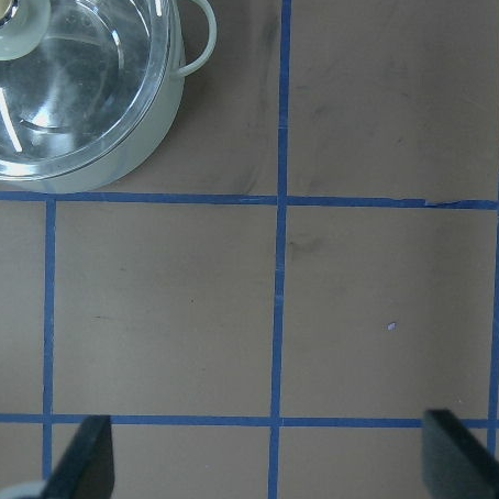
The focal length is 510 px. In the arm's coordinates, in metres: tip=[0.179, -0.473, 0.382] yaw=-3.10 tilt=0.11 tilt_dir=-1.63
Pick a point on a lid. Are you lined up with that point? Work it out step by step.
Lid: pixel (19, 81)
Going straight down, the gripper lands at: (234, 295)
Gap right in the image ≈ -0.197 m
Gap up in the image ≈ 0.208 m
Image right, in the arm's axes = (cos(yaw), sin(yaw)) = (cos(-3.10), sin(-3.10)) = (-0.999, -0.042)
Image up, in the arm's axes = (-sin(yaw), cos(yaw)) = (0.042, -0.999)
Move = gap right × image right + gap up × image up = -0.197 × (-0.999, -0.042) + 0.208 × (0.042, -0.999) = (0.206, -0.200) m
Target = tip + move = (0.179, -0.473) + (0.206, -0.200) = (0.385, -0.673) m
Length of the move = √(0.206² + (-0.200)²) = 0.287 m
Lined up (within 0.02 m)? 0.287 ≥ 0.02, so no
